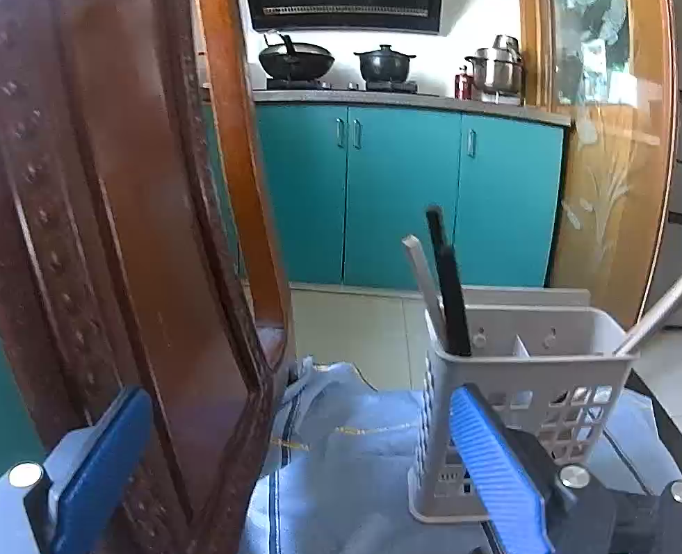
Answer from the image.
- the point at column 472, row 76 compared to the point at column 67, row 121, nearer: The point at column 67, row 121.
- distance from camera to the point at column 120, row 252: 5.7 inches.
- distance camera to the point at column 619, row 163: 42.6 inches.
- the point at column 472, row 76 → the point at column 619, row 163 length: 36.1 inches.
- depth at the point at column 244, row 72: 12.3 inches.
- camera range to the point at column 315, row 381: 16.8 inches.
